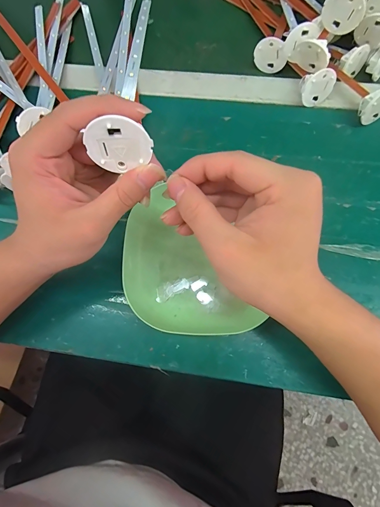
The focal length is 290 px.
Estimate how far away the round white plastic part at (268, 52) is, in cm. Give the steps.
Edges: (270, 36), (270, 74)
True size ≈ 4.4 cm
Apparent size = 74 - 36 = 38 px
Distance from the camera = focal length * true size / apparent size = 290 * 4.4 / 38 = 33.6 cm
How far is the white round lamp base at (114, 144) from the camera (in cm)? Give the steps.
Edges: (83, 143), (153, 143)
True size ≈ 4.1 cm
Apparent size = 153 - 83 = 70 px
Distance from the camera = focal length * true size / apparent size = 290 * 4.1 / 70 = 17.0 cm
